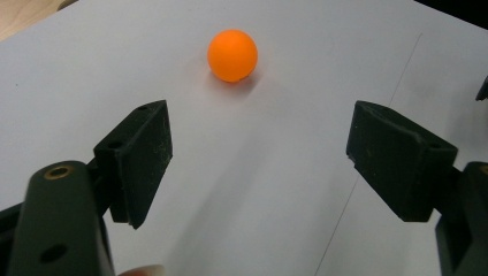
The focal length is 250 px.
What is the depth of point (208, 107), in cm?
19.7
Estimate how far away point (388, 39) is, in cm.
26.7
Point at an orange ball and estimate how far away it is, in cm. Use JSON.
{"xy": [233, 48], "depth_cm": 18.5}
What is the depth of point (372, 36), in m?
0.267
